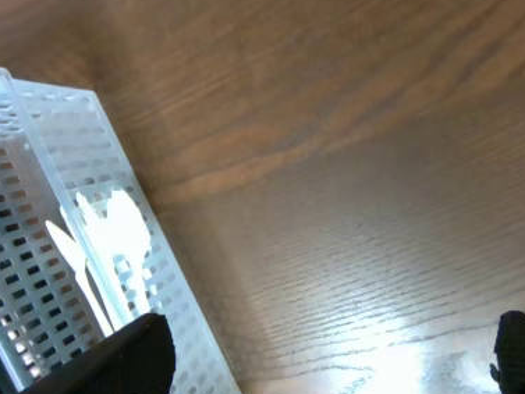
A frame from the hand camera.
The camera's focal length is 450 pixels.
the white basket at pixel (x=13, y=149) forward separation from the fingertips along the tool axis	30.5 centimeters
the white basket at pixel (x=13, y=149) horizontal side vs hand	Left
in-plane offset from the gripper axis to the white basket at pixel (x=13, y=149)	Left by 28.3 centimeters, down by 6.8 centimeters
